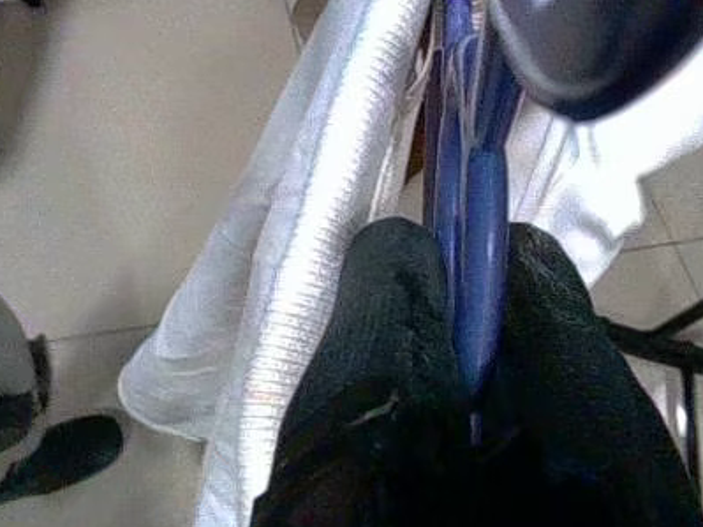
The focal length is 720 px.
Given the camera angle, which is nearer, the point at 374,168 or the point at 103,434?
the point at 374,168

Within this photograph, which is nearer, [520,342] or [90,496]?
[520,342]

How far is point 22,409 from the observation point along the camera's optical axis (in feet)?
1.767

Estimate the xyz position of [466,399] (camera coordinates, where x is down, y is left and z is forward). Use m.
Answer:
(0.013, -0.011, 0.067)

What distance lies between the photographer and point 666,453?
0.202ft

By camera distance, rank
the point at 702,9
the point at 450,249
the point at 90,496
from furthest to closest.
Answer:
the point at 90,496 → the point at 450,249 → the point at 702,9

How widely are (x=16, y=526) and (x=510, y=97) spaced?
87.0cm

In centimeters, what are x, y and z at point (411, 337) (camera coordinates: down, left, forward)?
(0.7, -0.6, 6.6)

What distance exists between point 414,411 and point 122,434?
84.6 centimetres

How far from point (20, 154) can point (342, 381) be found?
1029 millimetres

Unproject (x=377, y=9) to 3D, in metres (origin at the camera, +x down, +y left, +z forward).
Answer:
(-0.038, -0.004, 0.104)

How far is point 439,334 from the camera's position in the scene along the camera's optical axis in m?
0.067

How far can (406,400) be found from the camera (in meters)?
0.061

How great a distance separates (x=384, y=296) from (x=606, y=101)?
28 mm

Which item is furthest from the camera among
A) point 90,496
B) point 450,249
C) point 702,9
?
point 90,496

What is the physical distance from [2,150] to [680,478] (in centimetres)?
105.6

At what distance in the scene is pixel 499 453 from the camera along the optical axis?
64 mm

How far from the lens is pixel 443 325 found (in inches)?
2.72

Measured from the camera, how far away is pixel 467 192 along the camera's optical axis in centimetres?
8.0

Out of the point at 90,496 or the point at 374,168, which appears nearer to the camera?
the point at 374,168

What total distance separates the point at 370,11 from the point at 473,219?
0.144 feet

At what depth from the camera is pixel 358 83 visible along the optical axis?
0.330 feet

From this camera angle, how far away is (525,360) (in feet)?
0.222
